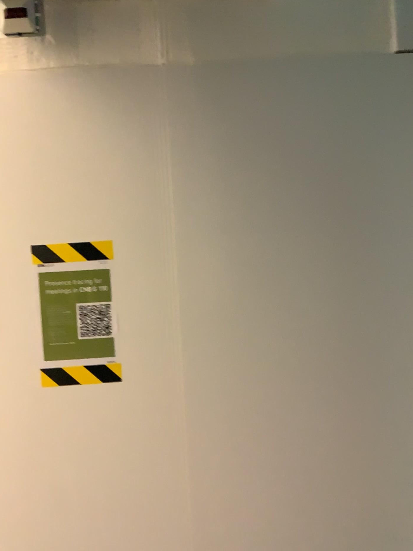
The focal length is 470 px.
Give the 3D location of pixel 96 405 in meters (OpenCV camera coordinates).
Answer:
(-0.29, 0.34, 1.24)

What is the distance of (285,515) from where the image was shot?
1.25 metres

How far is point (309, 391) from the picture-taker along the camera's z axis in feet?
4.04

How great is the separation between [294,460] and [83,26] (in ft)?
4.12

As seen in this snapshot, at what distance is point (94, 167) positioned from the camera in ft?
3.96

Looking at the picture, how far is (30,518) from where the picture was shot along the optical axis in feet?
4.12

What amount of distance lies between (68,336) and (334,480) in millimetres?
790

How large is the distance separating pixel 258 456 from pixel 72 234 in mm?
753

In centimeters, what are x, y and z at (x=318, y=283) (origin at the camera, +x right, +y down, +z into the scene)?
(29, 2, 122)

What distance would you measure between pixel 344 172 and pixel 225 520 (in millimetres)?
956

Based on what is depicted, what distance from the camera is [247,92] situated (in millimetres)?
1196

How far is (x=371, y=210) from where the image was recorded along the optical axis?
3.96 feet

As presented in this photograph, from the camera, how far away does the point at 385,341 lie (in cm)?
122

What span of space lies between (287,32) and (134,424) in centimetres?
109

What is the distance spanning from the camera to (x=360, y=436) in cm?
124

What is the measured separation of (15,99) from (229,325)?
803 mm

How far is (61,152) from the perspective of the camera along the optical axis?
1204 mm

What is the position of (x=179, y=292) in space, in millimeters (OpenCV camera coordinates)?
(-71, 43, 1226)
